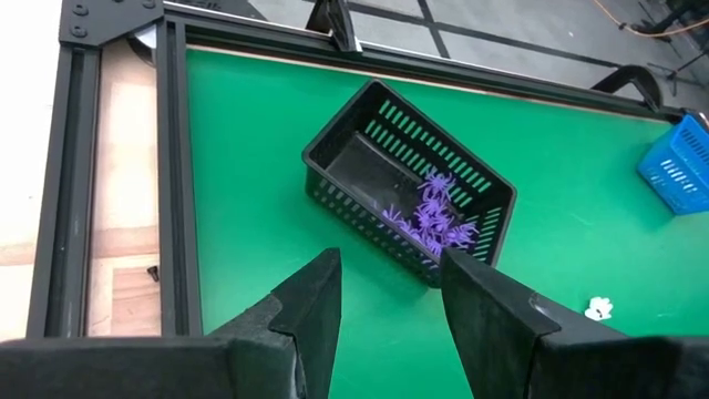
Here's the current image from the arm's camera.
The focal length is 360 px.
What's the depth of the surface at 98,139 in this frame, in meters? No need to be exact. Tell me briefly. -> The distance from the camera to the surface at 98,139 is 0.22 m.
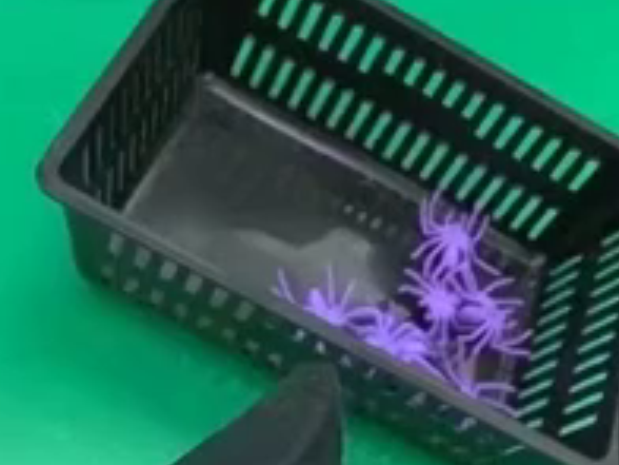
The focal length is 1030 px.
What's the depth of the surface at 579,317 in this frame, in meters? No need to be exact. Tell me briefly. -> The distance from the camera to the surface at 579,317 is 0.30 m.
